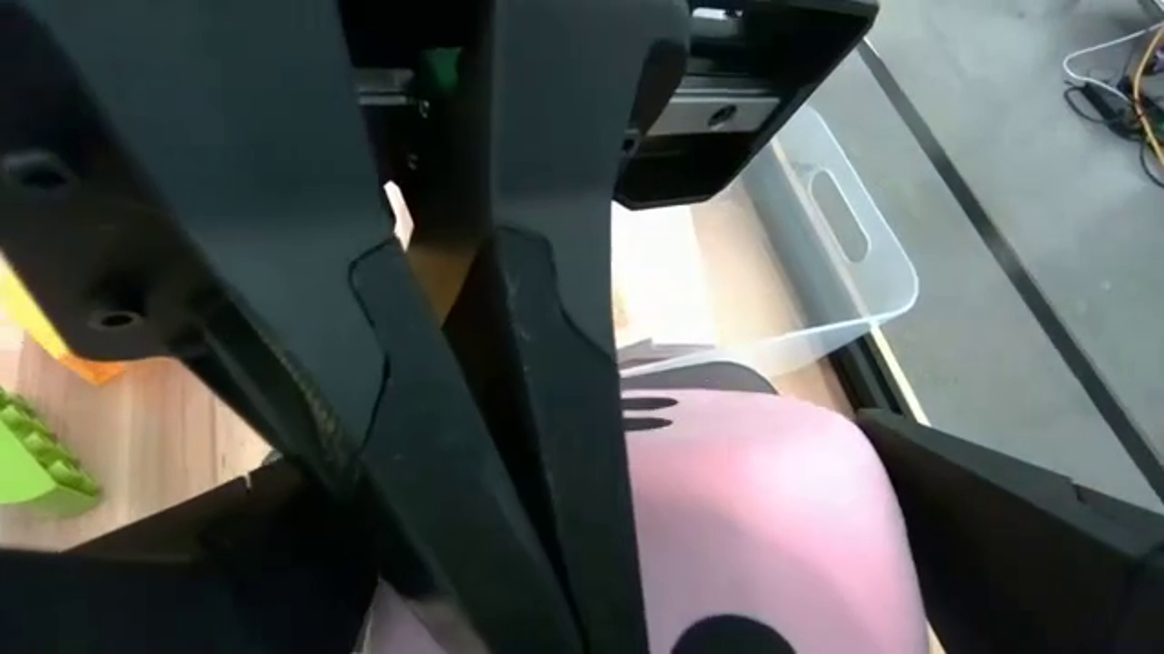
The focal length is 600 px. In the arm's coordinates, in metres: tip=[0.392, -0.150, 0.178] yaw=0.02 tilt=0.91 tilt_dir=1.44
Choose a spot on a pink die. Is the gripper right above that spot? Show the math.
Pink die: at (764, 529)
Going straight down, the gripper lands at: (639, 431)
Offset right in the picture ~ 0.017 m
Offset up in the picture ~ -0.019 m
Picture right, in the arm's axes = (cos(yaw), sin(yaw)) = (cos(0.02), sin(0.02)) = (1.000, 0.020)
Picture up, in the arm's axes = (-sin(yaw), cos(yaw)) = (-0.020, 1.000)
Move = offset right * picture right + offset up * picture up = 0.017 * (1.000, 0.020) + (-0.019) * (-0.020, 1.000) = (0.017, -0.019) m
Target = tip + move = (0.392, -0.150) + (0.017, -0.019) = (0.409, -0.169) m
Length of the move = sqrt(0.017**2 + (-0.019)**2) = 0.025 m
Lined up (within 0.02 m)? 0.025 >= 0.02, so no
